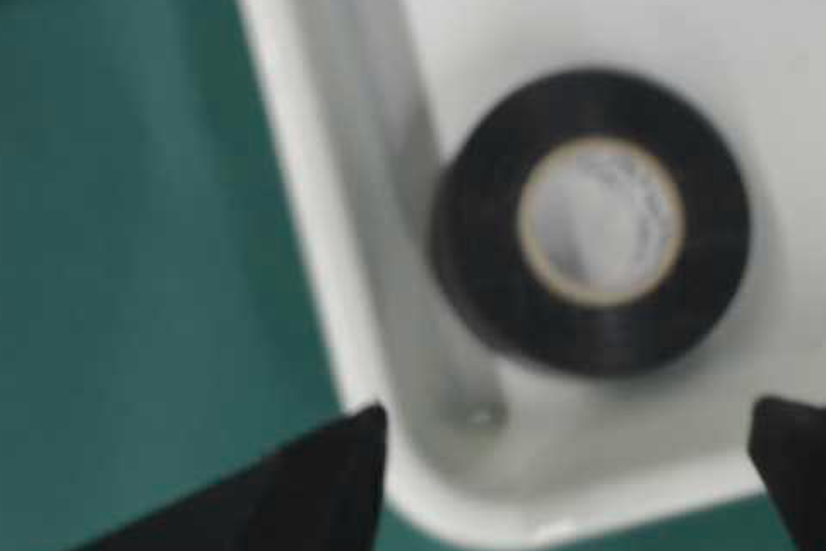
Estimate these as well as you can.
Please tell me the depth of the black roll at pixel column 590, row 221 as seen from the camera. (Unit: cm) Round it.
Estimated at 26 centimetres.
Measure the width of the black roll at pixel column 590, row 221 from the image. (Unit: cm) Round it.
Roughly 7 centimetres.
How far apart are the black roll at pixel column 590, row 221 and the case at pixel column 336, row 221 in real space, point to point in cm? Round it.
About 7 centimetres, straight-line.
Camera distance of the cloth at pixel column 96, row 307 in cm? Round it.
26 centimetres from the camera.
